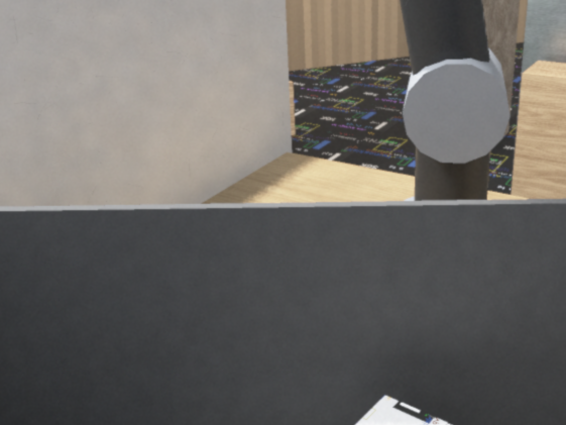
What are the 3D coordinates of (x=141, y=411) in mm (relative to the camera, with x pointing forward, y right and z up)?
(492, -92, -129)

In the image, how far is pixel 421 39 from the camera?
2.020ft

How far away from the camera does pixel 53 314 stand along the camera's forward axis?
18.24 inches

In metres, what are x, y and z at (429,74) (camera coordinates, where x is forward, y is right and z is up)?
(0.607, 0.118, 0.112)

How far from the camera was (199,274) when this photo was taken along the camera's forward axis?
44.4 centimetres

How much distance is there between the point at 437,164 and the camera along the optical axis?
0.656 meters

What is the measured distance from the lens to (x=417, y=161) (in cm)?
68.1

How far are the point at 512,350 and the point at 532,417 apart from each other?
0.177 ft

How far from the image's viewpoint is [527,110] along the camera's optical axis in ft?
6.526

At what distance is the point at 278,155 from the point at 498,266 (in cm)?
55.3

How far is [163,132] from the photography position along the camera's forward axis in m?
0.764

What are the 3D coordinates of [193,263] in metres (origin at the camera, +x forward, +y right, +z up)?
(0.442, -0.052, -0.030)

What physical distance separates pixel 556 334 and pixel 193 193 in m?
0.468

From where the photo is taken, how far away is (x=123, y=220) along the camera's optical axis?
17.01 inches

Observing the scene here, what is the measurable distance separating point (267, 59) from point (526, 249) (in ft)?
1.752

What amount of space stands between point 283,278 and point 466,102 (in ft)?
0.849

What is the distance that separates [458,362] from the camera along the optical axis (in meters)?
0.460
